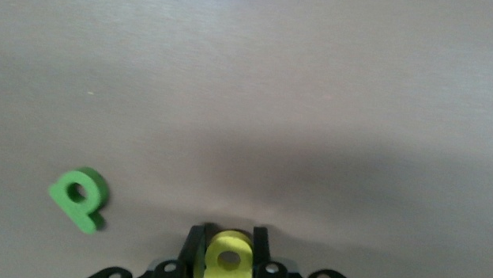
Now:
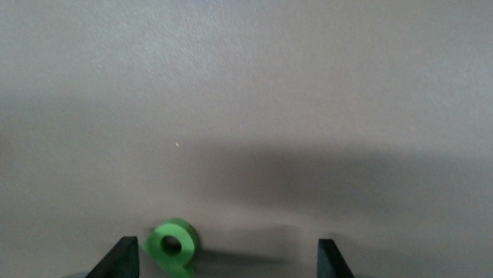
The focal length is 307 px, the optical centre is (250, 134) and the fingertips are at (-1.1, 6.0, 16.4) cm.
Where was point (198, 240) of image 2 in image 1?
[107, 193]
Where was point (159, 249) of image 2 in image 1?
[64, 194]
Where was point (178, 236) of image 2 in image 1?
[85, 184]
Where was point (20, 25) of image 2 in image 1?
out of view
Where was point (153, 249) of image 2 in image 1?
[58, 192]
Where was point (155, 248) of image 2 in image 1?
[59, 192]
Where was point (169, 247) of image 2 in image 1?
[77, 194]
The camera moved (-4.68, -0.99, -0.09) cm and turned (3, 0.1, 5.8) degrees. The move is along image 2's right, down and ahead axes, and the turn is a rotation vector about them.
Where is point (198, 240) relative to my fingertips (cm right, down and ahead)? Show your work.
In image 1: (107, 193)
Lens distortion: small
Without the rotation = (107, 193) rotated by (-3, -0.1, -5.8) degrees = (112, 224)
Disparity in x = 112 - 198 = -86 px
Pixels from centre = 112 - 250 = -138 px
Depth = (focal length * move right - pixels from centre * move ahead) / disparity = (307 * (-4.68) - (-138) * (-0.09)) / (-86) = (-1436.76 - 12.42) / (-86) = -1449.18 / (-86) = 16.9 cm
Right of the camera = (x - centre x) * depth / focal length = (198 - 250) * 16.9 / 307 = -2.9 cm
Down from the camera = (y - centre y) * depth / focal length = (240 - 134) * 16.9 / 307 = 5.8 cm
Offset = (right, down, depth) - fingertips = (-2.9, 5.8, 16.9) - (-1.1, 6.0, 16.4) = (-1.8, -0.2, 0.5) cm
Between the fingers? maybe
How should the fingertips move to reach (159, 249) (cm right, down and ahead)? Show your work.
In image 1: (64, 194)
Lens distortion: small
Without the rotation = (64, 194) rotated by (-3, -0.1, -5.8) degrees = (69, 230)
Disparity in x = 69 - 159 = -90 px
Pixels from centre = 69 - 250 = -181 px
Depth = (focal length * move right - pixels from centre * move ahead) / disparity = (307 * (-4.68) - (-181) * (-0.09)) / (-90) = (-1436.76 - 16.29) / (-90) = -1453.05 / (-90) = 16.1 cm
Right of the camera = (x - centre x) * depth / focal length = (159 - 250) * 16.1 / 307 = -4.8 cm
Down from the camera = (y - centre y) * depth / focal length = (249 - 134) * 16.1 / 307 = 6.0 cm
Offset = (right, down, depth) - fingertips = (-4.8, 6.0, 16.1) - (-1.1, 6.0, 16.4) = (-3.7, 0.0, -0.3) cm
Between the fingers? maybe
